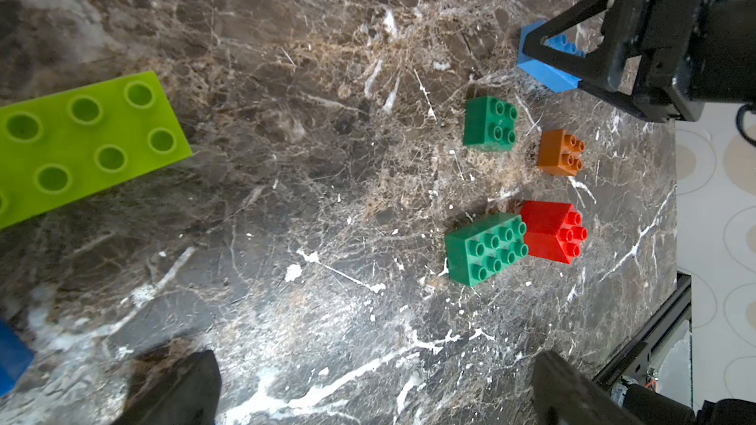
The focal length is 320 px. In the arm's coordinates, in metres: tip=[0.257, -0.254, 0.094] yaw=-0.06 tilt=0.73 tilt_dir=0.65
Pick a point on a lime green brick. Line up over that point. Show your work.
Lime green brick: at (49, 153)
Spot straight below the gripper: (278, 289)
Offset right in the image ≈ -0.080 m
Offset up in the image ≈ 0.060 m
Image right, in the arm's axes = (cos(yaw), sin(yaw)) = (cos(-0.06), sin(-0.06)) = (0.998, -0.060)
Image up, in the arm's axes = (-sin(yaw), cos(yaw)) = (0.060, 0.998)
Move = offset right · image right + offset up · image up = -0.080 · (0.998, -0.060) + 0.060 · (0.060, 0.998) = (-0.076, 0.065) m
Goal = tip + move = (0.257, -0.254) + (-0.076, 0.065) = (0.181, -0.189) m
Length of the move = √((-0.076)² + 0.065²) = 0.100 m
Lined up already (within 0.02 m)? 0.100 ≥ 0.02, so no
